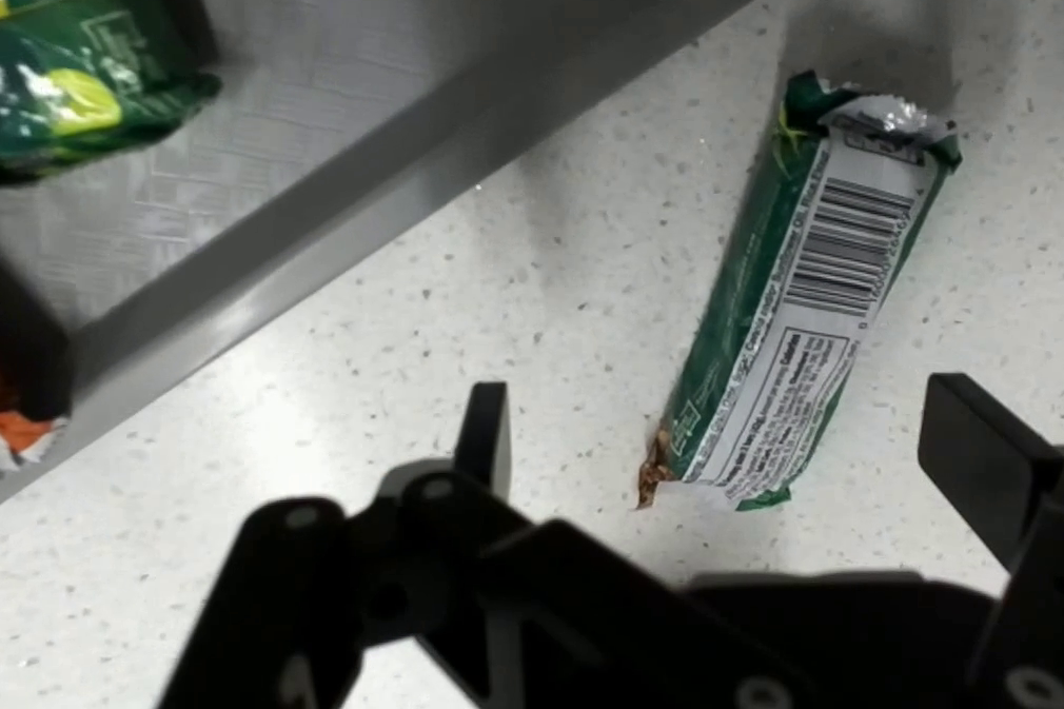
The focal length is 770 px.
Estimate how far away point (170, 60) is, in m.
0.150
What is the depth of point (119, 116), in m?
0.147
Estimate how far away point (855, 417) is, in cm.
24.1
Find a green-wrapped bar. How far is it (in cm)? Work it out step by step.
Pixel: (807, 309)
Edge pixels: (722, 490), (885, 94)
Span in pixels = √((885 - 722)² + (490 - 94)²) = 428 px
True span ≈ 11.0 cm
Depth = focal length × true span / span in pixels = 770 × 11.0 / 428 = 19.8 cm
